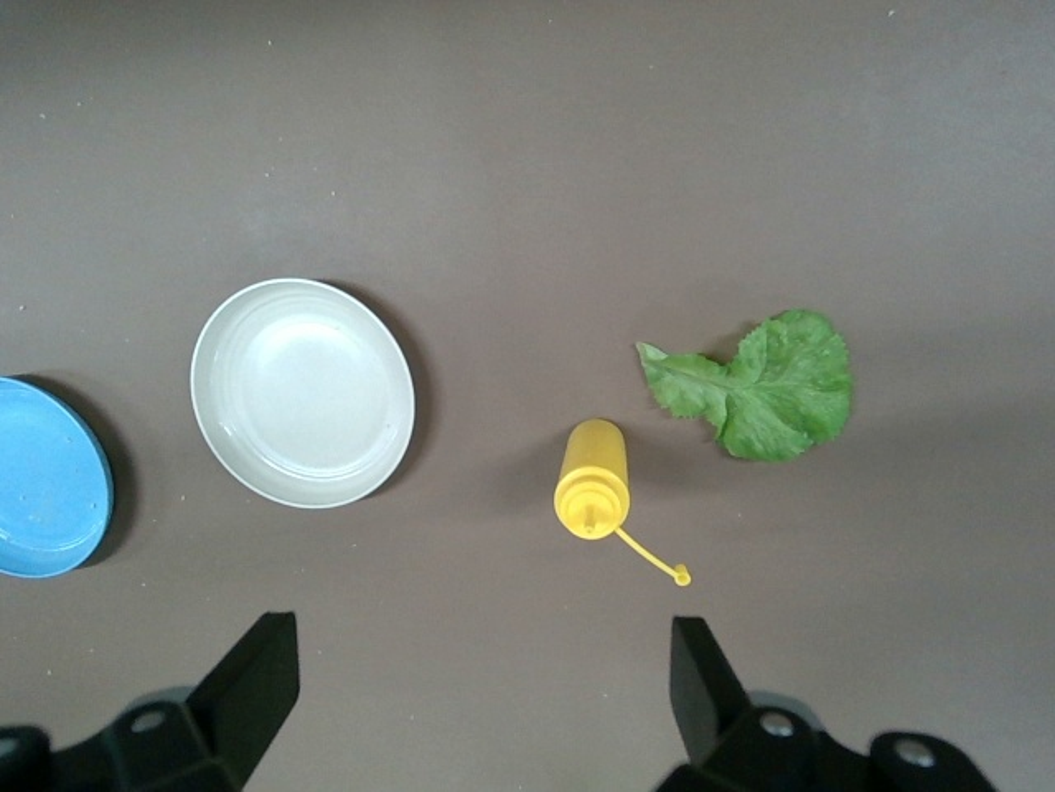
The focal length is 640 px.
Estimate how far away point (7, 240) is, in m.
0.56
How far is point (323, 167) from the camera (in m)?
0.51
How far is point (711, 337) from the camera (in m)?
0.50
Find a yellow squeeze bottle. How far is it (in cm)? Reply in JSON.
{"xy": [590, 499], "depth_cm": 38.9}
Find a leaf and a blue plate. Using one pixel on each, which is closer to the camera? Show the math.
Leaf: pixel (782, 395), depth ≈ 49.8 cm
Blue plate: pixel (56, 485), depth ≈ 59.3 cm
Comparison: 49.8 < 59.3
Answer: leaf
